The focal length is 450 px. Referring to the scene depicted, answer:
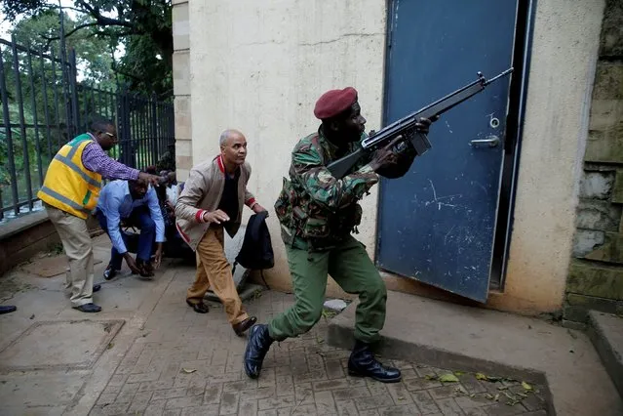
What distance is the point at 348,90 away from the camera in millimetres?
2543

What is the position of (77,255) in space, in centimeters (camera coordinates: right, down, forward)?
(-213, 43, 414)

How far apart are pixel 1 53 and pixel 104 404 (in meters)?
4.04

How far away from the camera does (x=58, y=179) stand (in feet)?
13.3

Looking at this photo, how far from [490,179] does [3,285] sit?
4.81 metres

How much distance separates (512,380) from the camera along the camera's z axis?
9.43 feet

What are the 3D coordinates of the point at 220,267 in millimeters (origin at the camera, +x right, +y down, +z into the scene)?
(-731, 476, 3656)

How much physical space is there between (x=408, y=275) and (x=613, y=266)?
1459 millimetres

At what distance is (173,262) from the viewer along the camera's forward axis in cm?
561

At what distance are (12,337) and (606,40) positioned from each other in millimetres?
4850

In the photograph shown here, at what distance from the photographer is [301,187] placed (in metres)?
2.65

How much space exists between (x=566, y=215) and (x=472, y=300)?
3.13ft

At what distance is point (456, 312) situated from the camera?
3.58m

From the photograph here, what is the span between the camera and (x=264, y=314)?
4043 mm

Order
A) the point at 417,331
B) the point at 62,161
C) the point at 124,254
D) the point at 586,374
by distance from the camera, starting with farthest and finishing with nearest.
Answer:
1. the point at 124,254
2. the point at 62,161
3. the point at 417,331
4. the point at 586,374

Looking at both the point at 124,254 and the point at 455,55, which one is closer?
the point at 455,55

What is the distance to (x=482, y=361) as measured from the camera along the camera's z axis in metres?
2.92

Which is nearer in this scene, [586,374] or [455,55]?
[586,374]

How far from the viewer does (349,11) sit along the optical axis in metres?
3.81

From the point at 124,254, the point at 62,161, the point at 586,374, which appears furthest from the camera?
the point at 124,254

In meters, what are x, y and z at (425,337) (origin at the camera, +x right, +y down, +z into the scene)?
(0.80, 0.91, 3.19)

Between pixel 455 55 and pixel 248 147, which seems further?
pixel 248 147

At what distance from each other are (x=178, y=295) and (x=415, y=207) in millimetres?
2488
